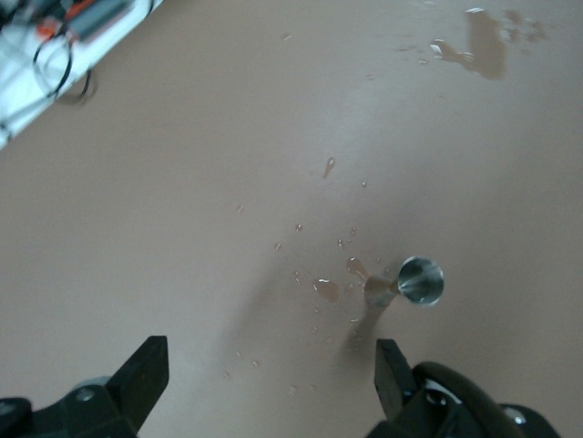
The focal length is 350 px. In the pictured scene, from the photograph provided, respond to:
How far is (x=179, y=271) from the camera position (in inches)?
17.03

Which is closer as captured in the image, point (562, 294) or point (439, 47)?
point (562, 294)

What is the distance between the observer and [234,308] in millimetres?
429

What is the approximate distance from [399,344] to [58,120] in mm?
528

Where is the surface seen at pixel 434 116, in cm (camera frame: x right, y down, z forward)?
(21.3, -16.2, 53.4)

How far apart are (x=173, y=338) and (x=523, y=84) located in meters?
0.649

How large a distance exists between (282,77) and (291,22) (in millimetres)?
102

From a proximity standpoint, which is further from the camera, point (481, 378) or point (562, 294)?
point (562, 294)

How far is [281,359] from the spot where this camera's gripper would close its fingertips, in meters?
0.276

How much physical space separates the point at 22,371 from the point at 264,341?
26.7 centimetres

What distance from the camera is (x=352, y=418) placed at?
41.4 centimetres

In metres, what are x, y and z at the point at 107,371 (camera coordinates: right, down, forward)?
(-0.211, 0.168, 0.395)

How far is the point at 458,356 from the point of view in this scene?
44.7cm

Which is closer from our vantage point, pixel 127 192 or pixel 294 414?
pixel 294 414

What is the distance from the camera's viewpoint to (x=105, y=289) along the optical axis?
16.40 inches

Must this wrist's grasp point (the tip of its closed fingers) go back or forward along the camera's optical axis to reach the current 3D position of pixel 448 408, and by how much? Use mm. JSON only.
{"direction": "back", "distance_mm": 63}

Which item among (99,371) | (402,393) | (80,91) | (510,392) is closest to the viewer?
(402,393)

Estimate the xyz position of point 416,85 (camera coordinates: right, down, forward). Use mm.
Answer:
(190, -213, 545)

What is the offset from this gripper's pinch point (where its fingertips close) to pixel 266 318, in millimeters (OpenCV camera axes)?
(-24, 55, 266)

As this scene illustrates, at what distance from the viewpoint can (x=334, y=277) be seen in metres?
0.454

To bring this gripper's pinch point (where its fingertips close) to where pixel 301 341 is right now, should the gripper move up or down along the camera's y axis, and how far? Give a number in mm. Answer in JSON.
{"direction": "down", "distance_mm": 82}

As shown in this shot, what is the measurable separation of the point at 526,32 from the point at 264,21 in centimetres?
44.8

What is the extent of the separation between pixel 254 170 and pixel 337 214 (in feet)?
0.416

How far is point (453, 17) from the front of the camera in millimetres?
590

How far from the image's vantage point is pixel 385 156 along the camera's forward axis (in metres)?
0.507

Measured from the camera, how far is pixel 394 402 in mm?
123

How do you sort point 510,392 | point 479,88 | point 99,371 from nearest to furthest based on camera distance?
point 99,371 < point 510,392 < point 479,88
